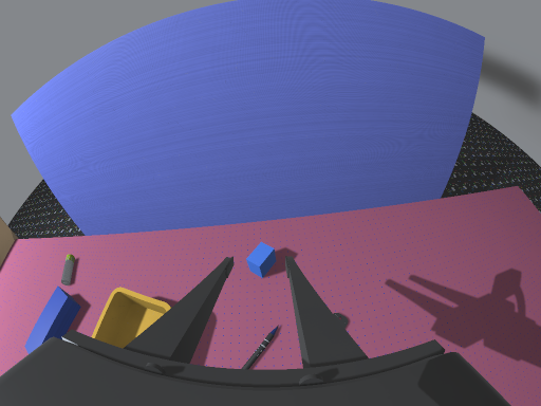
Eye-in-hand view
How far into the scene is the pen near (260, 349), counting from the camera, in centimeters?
About 22.0 cm from the camera.

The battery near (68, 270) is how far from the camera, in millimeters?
Close to 304 mm.

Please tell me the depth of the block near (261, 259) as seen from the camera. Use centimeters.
Estimated at 28.6 cm.

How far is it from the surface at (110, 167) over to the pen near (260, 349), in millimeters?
roughly 721 mm

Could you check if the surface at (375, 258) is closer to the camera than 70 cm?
yes

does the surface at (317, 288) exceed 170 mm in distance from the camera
yes

